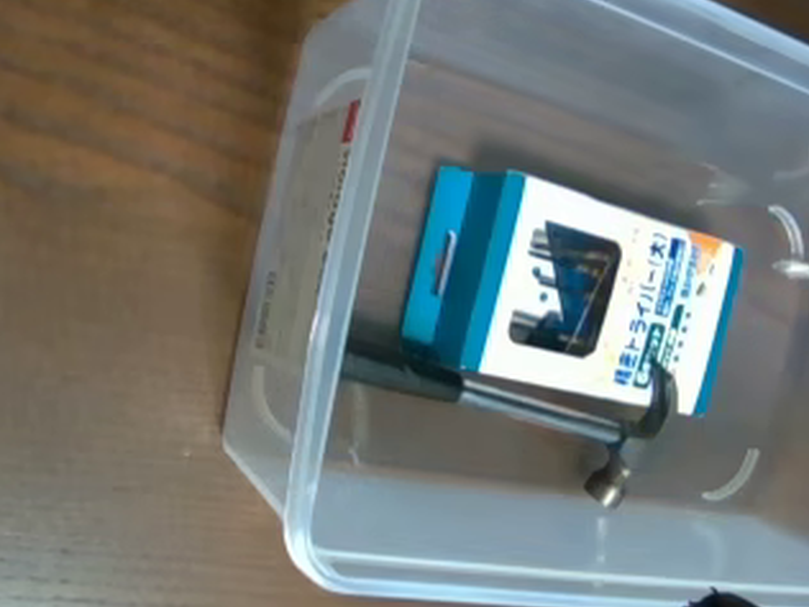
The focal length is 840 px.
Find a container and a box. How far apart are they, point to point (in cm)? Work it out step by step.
Container: pixel (518, 57), depth ≈ 31.4 cm
Box: pixel (569, 290), depth ≈ 32.1 cm
Offset in the image plane ≈ 9.0 cm
Depth offset = 32.1 - 31.4 = 0.7 cm
Distance = sqrt(offset in the image plane^2 + depth offset^2) = sqrt(9.0^2 + 0.7^2) = 9.0 cm
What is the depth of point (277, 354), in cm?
26.9
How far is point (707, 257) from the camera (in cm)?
34.5
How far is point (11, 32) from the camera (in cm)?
26.5
